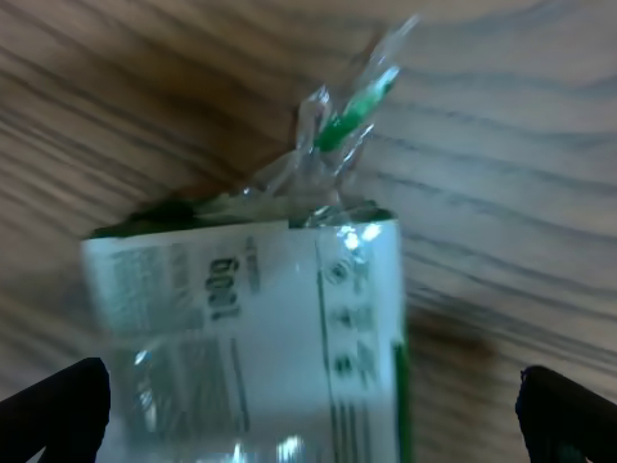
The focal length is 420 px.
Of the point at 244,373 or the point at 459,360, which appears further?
the point at 459,360

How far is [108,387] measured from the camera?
96 millimetres

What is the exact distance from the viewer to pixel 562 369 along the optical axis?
10.6 cm

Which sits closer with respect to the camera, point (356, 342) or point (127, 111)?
point (356, 342)

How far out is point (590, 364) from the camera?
0.348ft

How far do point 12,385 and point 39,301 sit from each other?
23 mm

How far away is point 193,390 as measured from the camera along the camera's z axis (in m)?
0.076

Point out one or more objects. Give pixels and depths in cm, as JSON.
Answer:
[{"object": "packet", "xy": [252, 322], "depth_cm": 7.4}]

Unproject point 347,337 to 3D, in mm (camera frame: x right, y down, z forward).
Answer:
(7, 19, 75)

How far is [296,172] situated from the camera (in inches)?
3.86

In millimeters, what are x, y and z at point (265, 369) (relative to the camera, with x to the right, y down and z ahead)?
(-8, 25, 75)

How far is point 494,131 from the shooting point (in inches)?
3.84

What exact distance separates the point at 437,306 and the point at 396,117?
47 millimetres

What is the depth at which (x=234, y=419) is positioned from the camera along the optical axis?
77 mm

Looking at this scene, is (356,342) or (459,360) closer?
(356,342)

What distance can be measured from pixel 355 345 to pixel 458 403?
50 mm

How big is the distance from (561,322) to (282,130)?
8.5cm

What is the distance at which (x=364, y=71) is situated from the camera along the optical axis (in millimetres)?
95
